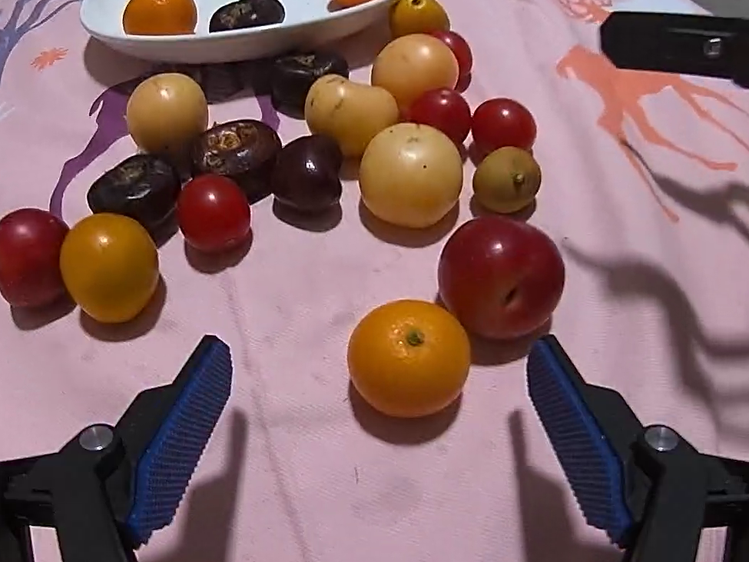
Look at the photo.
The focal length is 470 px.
Sorting detections by x ascending, would the red plum come after or before an object sitting exactly at the image centre? after
Scanning the photo from top to bottom, which of the loose fruits or the red plum would you reach first? the loose fruits
